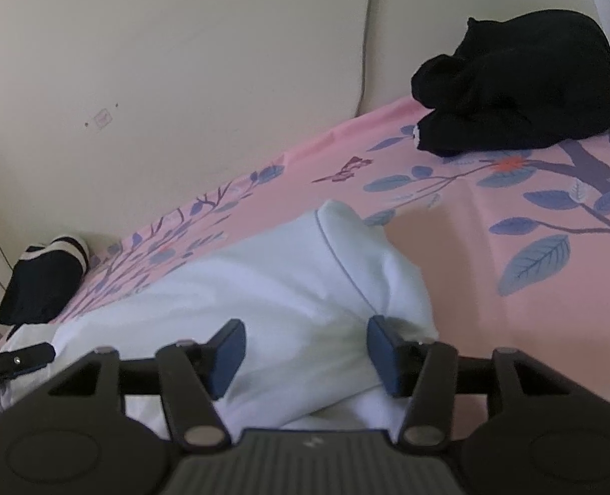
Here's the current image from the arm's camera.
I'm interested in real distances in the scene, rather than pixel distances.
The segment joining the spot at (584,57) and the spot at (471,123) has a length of 4.4 inches.
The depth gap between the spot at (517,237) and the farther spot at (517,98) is 2.2 inches.
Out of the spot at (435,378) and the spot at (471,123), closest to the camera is the spot at (435,378).
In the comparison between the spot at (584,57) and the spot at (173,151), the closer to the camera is the spot at (584,57).
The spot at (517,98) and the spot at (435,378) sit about 9.8 inches from each other.
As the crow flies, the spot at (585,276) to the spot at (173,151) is 21.8 inches.
